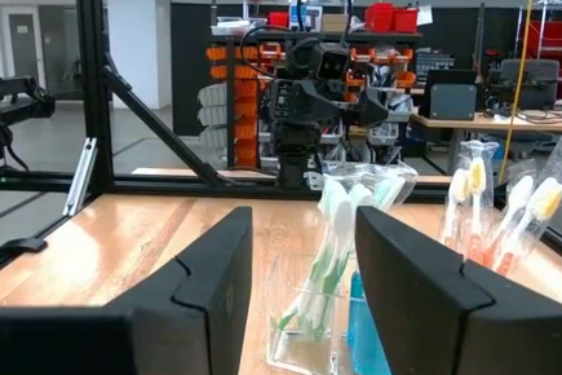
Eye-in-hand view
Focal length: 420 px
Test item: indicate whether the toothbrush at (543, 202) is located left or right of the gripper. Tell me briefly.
Confirmed: right.
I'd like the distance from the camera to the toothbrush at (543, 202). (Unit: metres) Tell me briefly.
Roughly 0.319 m from the viewpoint.
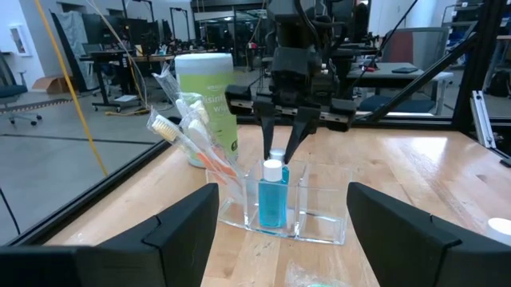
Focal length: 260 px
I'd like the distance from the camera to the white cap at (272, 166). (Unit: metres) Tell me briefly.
Roughly 0.311 m from the viewpoint.
